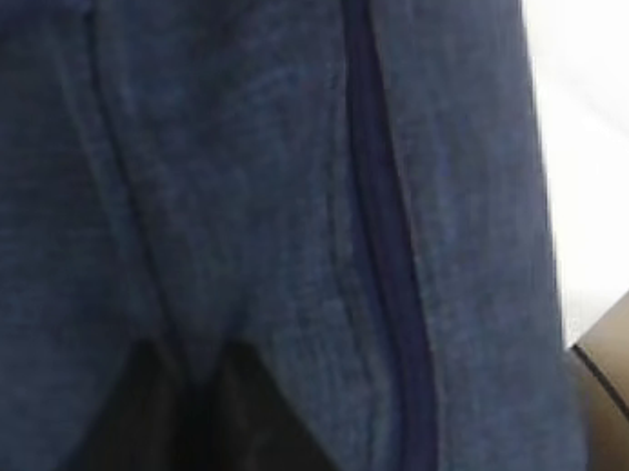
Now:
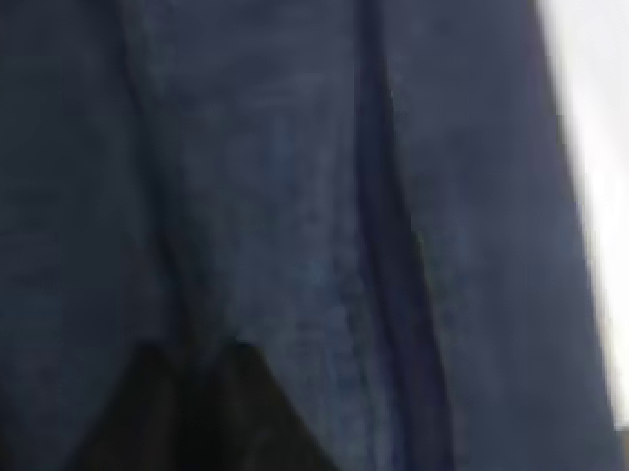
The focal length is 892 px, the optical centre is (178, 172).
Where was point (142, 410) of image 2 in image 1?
on the gripper
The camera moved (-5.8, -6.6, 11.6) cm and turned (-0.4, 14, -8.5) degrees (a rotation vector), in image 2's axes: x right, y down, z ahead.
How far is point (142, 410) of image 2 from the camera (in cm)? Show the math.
Match in image 1: it moves with the camera, so can't triangulate
Depth ~ 9.7 cm
